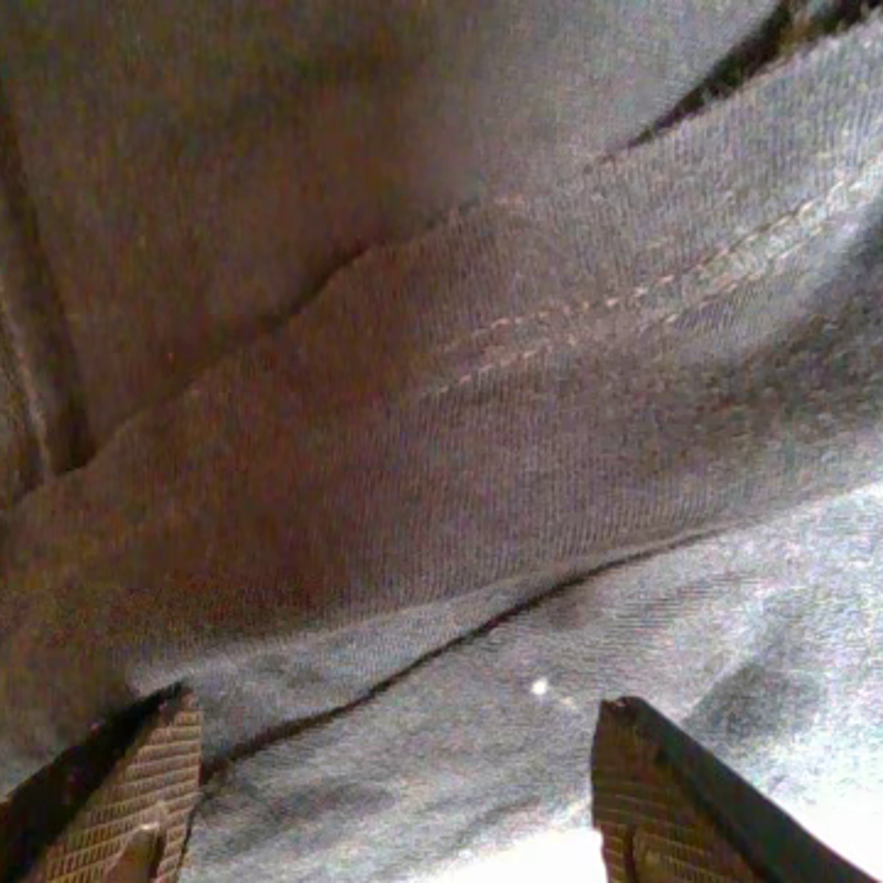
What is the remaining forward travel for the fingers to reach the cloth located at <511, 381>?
18 mm
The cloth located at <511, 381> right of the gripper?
yes
